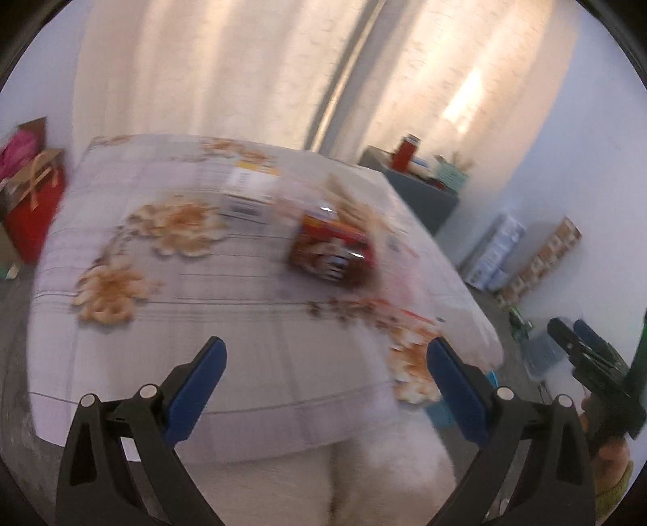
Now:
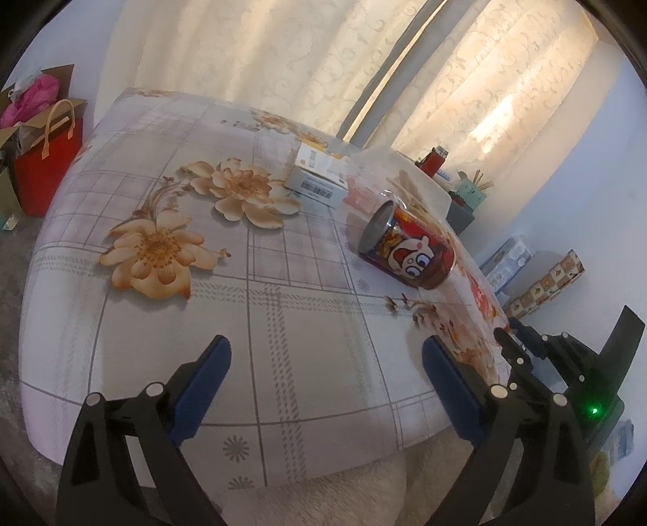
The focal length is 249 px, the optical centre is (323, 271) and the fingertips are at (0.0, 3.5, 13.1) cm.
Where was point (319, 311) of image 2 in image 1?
[236, 322]
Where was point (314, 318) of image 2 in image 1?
[229, 329]
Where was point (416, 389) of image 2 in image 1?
[335, 388]
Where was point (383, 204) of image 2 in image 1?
[302, 213]
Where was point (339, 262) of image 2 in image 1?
[260, 276]
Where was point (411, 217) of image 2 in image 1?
[322, 222]
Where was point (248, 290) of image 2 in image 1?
[176, 311]
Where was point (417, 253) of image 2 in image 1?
[331, 256]
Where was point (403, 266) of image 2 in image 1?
[322, 270]
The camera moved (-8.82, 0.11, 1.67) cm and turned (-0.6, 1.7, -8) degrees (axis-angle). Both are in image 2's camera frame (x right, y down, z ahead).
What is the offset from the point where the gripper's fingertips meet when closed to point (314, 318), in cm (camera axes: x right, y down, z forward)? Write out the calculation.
Match in image 1: (229, 329)
Lens distortion: too large to triangulate
Depth: about 18.5 cm
Right of the camera = (x - centre x) * depth / focal length = (314 - 323) * 18.5 / 249 = -0.7 cm
Down from the camera = (y - centre y) * depth / focal length = (318 - 271) * 18.5 / 249 = 3.5 cm
From the fingertips = (right, down, depth) - fingertips = (-0.7, 3.5, 18.5) - (0.0, 3.5, 13.1) = (-0.7, 0.0, 5.4) cm
Between the fingers? no
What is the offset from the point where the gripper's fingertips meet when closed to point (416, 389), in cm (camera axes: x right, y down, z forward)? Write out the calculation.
Match in image 1: (335, 388)
Lens distortion: too large to triangulate
Depth: about 18.3 cm
Right of the camera: about 7.9 cm
Down from the camera: about 9.9 cm
From the fingertips = (right, down, depth) - fingertips = (7.9, 9.9, 18.3) - (0.0, 3.5, 13.1) = (7.9, 6.4, 5.2) cm
Between the fingers? no
